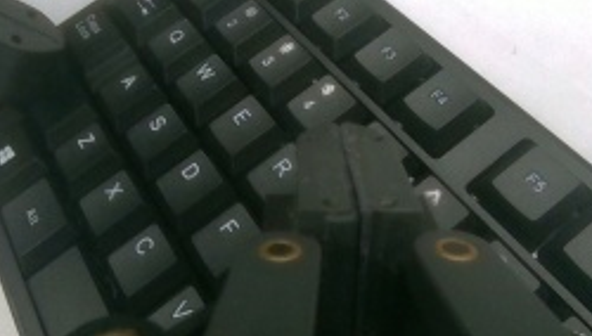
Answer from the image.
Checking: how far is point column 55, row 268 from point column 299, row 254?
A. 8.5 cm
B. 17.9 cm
A
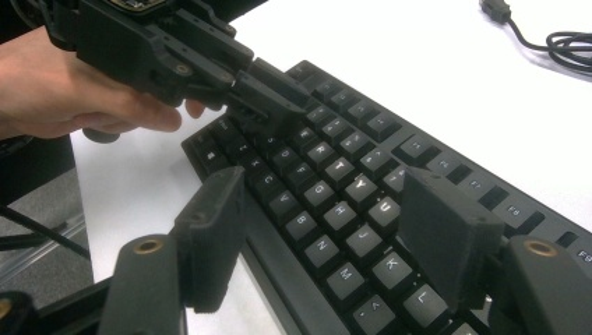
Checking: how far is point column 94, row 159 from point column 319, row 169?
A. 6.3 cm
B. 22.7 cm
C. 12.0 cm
B
